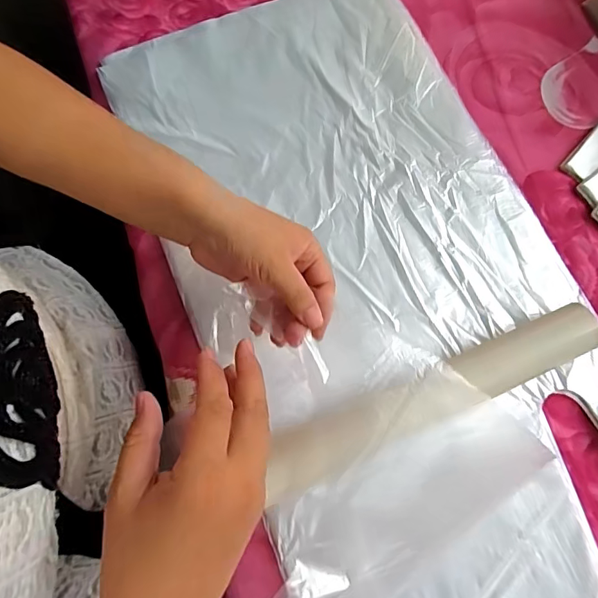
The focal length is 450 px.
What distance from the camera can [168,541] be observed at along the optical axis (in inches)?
8.87

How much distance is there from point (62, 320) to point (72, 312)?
1.4cm

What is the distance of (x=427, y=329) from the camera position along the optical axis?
1.262 ft

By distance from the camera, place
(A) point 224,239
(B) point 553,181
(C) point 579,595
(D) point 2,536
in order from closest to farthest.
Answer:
(D) point 2,536 < (A) point 224,239 < (C) point 579,595 < (B) point 553,181

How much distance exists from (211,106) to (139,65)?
88mm

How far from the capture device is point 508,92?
425 millimetres

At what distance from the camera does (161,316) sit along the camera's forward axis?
398 millimetres

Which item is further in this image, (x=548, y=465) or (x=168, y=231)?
(x=548, y=465)

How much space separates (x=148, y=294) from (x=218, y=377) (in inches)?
6.99

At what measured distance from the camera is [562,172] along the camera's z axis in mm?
404

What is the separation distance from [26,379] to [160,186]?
0.430 feet

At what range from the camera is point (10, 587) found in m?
0.234

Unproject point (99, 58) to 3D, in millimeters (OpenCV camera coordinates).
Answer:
(-202, -245, 444)

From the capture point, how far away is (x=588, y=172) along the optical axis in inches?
15.64

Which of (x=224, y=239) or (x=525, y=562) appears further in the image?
(x=525, y=562)

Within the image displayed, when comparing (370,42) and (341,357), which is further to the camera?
(370,42)

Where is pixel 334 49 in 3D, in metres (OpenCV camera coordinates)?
(0.035, -0.252, 0.427)

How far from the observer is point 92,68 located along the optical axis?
1.458 ft

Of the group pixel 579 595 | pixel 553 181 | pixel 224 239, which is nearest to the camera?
pixel 224 239

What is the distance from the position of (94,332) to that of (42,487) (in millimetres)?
164

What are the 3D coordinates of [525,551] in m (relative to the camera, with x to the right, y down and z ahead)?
(0.168, 0.184, 0.352)

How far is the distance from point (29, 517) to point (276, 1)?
18.84 inches

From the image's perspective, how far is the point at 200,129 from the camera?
1.389 ft
